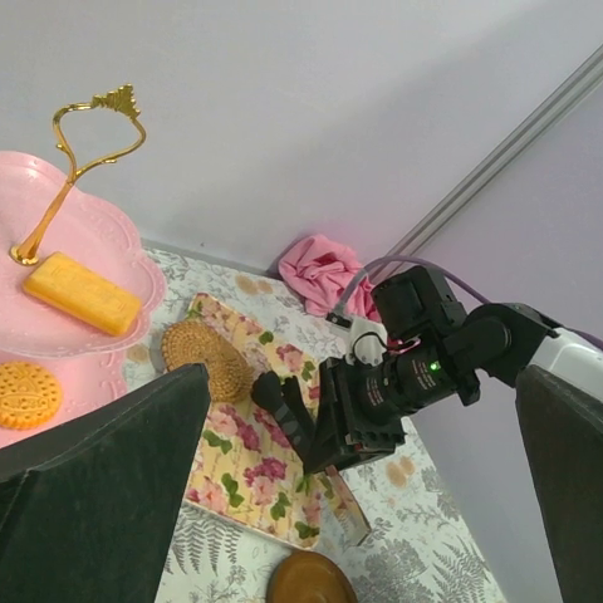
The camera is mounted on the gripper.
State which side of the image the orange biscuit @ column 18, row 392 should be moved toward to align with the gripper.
Right.

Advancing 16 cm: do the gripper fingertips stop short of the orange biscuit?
Nope.

